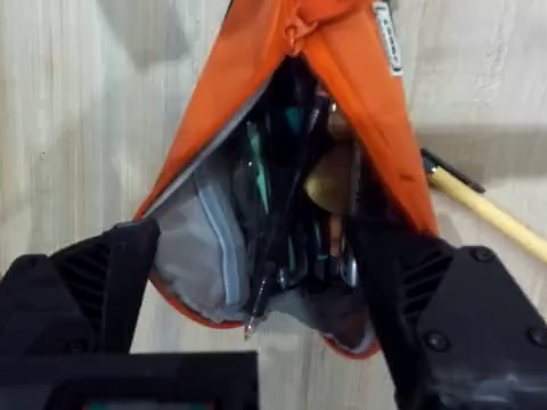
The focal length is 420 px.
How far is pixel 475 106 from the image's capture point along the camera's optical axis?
0.246 meters

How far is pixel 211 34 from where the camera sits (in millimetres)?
266

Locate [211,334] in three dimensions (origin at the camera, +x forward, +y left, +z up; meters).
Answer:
(0.309, 0.046, -0.096)

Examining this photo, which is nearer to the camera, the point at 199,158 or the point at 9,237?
the point at 199,158

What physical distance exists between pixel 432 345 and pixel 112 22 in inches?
10.79

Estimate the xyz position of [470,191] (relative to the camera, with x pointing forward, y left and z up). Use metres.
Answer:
(0.248, -0.114, 0.008)

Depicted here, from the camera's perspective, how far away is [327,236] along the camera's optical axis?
246mm

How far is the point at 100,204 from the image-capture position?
30.6 centimetres

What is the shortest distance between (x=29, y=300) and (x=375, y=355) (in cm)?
22.3

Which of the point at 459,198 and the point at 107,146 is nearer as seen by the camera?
the point at 459,198

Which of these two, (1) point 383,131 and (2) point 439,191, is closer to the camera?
(1) point 383,131

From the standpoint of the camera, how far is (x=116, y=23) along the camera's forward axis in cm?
27.6

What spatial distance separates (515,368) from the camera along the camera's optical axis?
11.7 cm

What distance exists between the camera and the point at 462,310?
13.7 centimetres

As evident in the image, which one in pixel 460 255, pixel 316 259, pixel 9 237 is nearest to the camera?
pixel 460 255

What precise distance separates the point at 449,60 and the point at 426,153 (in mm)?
54

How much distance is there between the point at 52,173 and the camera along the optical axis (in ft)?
1.013

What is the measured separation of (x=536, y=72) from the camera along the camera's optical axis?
23.7 centimetres

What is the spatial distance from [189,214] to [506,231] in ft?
0.601

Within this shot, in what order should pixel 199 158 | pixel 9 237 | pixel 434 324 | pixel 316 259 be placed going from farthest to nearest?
1. pixel 9 237
2. pixel 316 259
3. pixel 199 158
4. pixel 434 324

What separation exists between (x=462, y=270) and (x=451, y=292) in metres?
0.015

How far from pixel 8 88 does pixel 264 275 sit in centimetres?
24.1

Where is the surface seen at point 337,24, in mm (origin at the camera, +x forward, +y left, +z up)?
(186, -28, 81)
